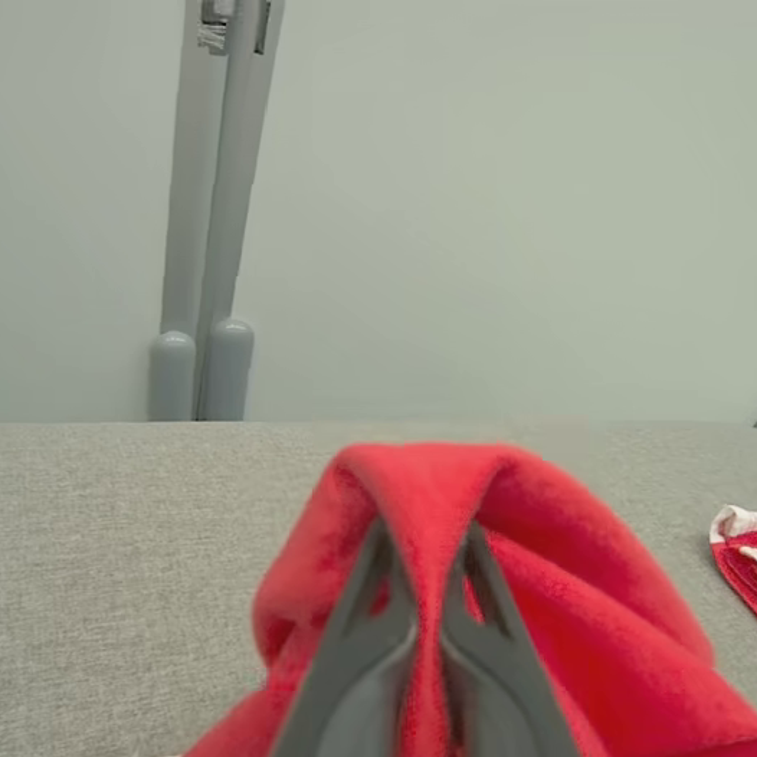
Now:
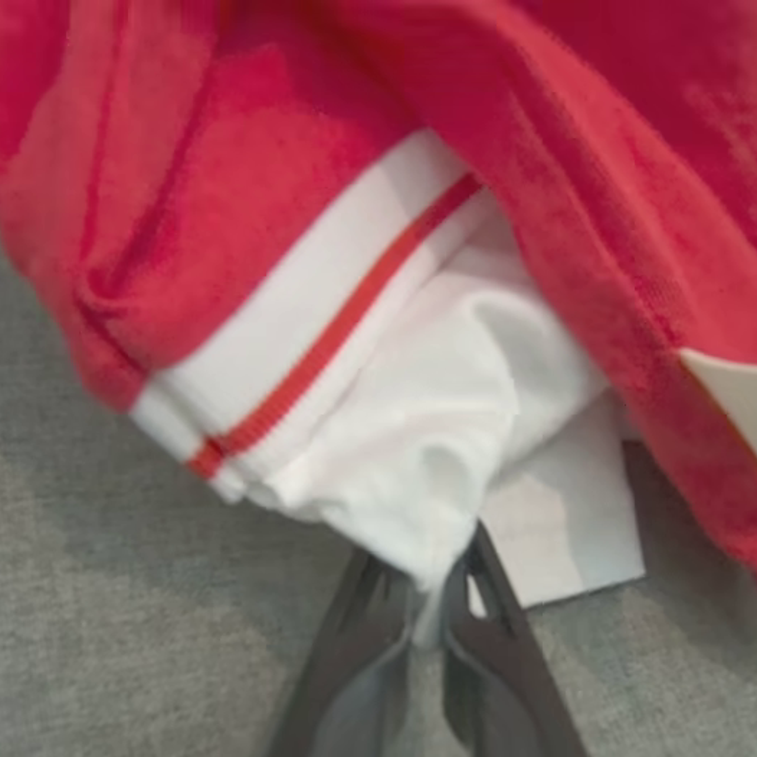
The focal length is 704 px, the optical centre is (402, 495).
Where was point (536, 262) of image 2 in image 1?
out of view
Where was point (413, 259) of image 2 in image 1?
out of view
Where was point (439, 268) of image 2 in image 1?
out of view
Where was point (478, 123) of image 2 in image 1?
out of view
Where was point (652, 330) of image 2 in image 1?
out of view
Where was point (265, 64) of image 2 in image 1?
out of view
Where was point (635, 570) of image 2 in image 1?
out of view
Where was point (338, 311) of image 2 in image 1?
out of view
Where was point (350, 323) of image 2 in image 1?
out of view
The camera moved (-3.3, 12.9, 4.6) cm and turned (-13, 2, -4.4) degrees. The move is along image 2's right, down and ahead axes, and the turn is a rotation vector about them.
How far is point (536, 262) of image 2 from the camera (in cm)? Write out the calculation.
Same point in image 1: out of view, so can't triangulate
Estimated depth ≈ 9.6 cm
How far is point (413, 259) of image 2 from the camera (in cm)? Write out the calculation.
Same point in image 1: out of view, so can't triangulate
Estimated depth ≈ 9.3 cm
